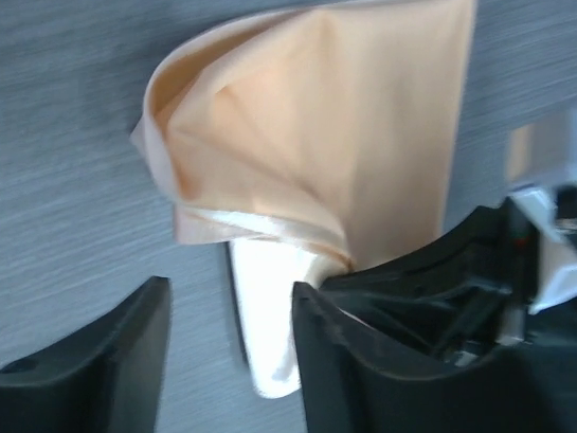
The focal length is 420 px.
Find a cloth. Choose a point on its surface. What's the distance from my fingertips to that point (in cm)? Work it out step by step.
Where the fingertips would meet: pixel (229, 283), depth ≈ 14.9 cm
Cloth: pixel (298, 128), depth ≈ 23.6 cm
Ahead = object depth − fingertip depth = 23.6 − 14.9 = 8.7 cm
Right of the fingertips ≈ 3.7 cm
Down from the fingertips ≈ -7.7 cm
Straight-line distance = √(ahead² + right² + down²) = √(8.7² + 3.7² + (-7.7)²) = 12.2 cm
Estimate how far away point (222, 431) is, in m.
0.35
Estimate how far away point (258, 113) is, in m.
0.22
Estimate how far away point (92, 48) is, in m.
0.19
